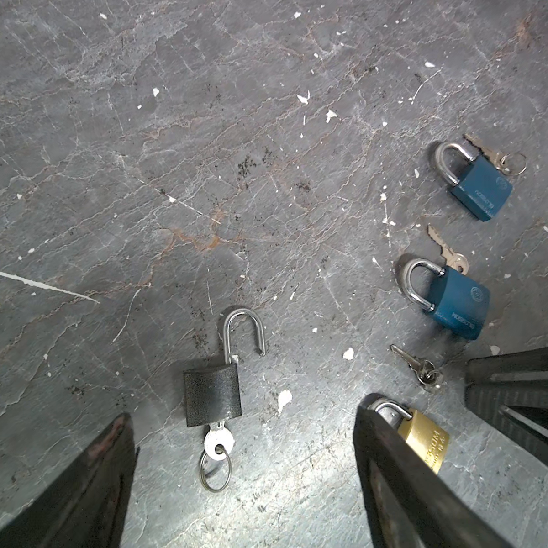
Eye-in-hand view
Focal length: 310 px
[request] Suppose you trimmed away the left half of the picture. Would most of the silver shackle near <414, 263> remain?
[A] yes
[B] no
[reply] A
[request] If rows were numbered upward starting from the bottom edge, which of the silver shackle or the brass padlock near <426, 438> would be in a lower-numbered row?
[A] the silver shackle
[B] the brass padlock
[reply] B
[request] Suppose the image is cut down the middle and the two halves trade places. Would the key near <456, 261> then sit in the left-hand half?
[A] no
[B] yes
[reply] B
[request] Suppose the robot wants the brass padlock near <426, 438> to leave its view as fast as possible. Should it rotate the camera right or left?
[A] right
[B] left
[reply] B
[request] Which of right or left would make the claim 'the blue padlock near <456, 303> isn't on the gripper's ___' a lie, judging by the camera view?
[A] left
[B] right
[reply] B
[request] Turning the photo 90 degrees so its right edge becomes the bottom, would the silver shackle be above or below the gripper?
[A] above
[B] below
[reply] B
